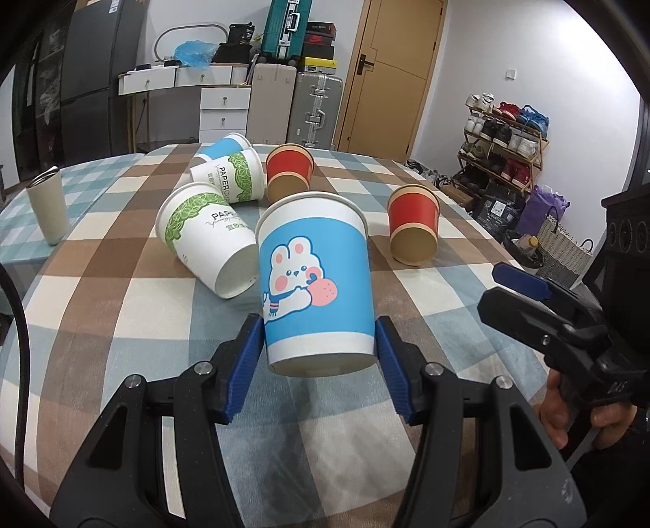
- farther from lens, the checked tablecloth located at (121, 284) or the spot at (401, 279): the spot at (401, 279)
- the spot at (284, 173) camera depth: 32.4cm
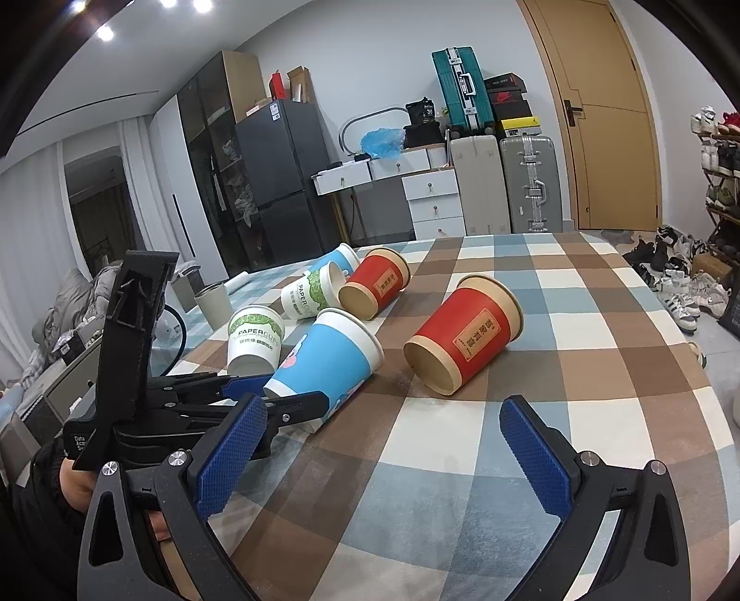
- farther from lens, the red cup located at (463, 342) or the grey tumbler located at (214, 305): the grey tumbler
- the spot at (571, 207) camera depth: 179.7cm
